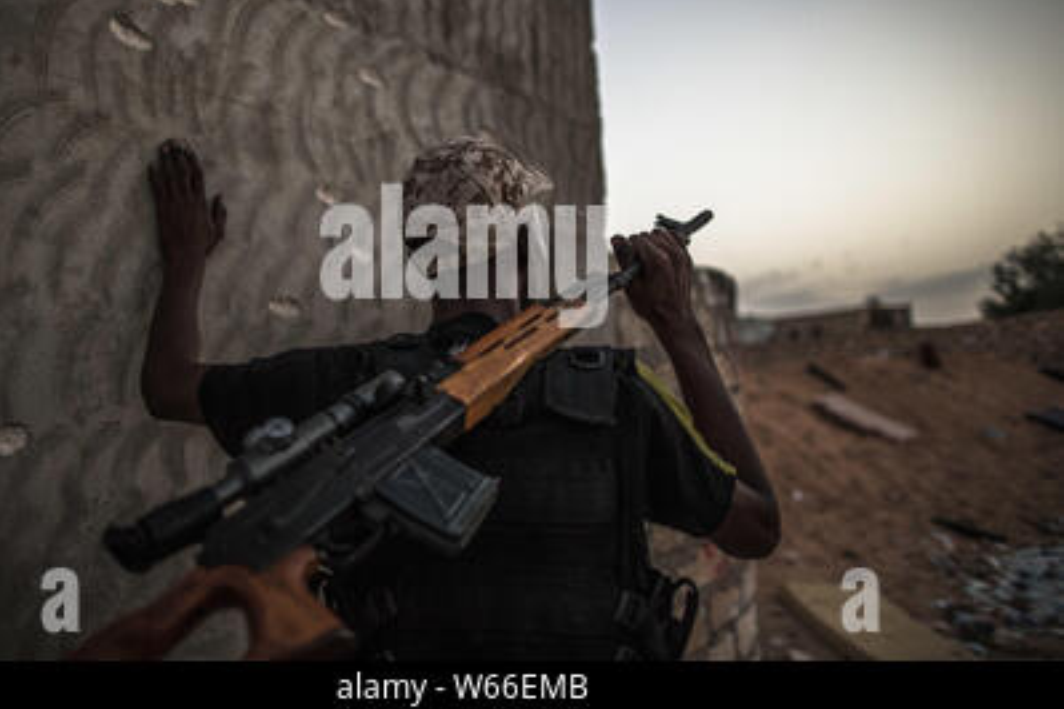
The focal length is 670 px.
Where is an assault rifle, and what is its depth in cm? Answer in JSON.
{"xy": [334, 494], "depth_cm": 78.2}
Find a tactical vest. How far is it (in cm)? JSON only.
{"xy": [532, 534], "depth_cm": 86.3}
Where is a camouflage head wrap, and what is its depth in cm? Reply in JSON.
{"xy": [473, 177], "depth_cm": 103.8}
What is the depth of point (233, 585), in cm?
68.5
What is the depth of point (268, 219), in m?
1.312
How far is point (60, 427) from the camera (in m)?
1.045
